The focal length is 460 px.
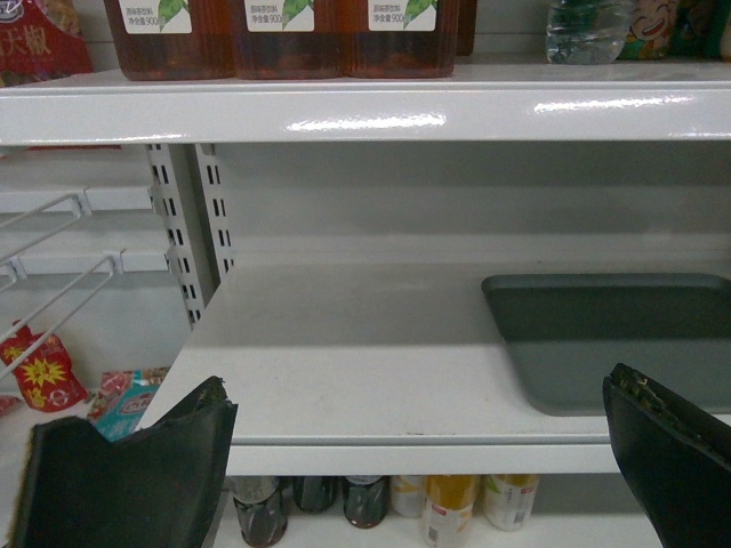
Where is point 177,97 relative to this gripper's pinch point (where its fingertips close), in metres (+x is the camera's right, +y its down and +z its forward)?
(-0.116, -0.125, 0.150)

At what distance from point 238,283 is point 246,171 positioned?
152 mm

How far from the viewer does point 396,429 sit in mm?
411

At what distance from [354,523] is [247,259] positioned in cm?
40.0

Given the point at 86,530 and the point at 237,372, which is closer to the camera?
the point at 86,530

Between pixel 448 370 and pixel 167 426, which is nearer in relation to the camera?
pixel 167 426

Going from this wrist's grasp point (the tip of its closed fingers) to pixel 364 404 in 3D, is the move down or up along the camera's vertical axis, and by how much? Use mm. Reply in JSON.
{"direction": "down", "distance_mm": 90}

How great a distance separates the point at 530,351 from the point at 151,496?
0.476m

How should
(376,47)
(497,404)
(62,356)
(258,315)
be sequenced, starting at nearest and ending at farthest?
(376,47)
(497,404)
(258,315)
(62,356)

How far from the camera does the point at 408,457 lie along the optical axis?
0.406m

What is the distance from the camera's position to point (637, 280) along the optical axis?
0.628 meters

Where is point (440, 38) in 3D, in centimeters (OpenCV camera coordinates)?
(3.9, -15.1, 28.0)

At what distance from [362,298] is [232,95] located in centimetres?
38.2

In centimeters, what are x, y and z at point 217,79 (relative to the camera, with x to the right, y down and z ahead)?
(-9.6, -12.6, 28.0)

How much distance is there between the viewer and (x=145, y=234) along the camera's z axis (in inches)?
25.85

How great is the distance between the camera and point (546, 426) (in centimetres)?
41.3

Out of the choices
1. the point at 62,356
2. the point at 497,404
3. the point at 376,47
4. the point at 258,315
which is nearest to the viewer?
the point at 376,47

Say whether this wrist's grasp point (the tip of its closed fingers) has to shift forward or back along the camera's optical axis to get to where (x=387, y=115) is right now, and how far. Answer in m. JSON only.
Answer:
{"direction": "forward", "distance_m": 0.155}

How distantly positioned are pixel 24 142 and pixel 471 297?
0.488 m

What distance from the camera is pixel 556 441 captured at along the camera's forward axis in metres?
0.407

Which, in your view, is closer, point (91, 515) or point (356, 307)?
point (91, 515)

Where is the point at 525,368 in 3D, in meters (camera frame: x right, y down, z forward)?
(0.155, 0.085, 0.477)

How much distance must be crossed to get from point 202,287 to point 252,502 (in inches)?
12.82

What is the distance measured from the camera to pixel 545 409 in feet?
1.388

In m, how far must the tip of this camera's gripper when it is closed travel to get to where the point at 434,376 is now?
0.384

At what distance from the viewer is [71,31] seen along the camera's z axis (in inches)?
18.96

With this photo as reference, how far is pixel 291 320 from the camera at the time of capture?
56.4 centimetres
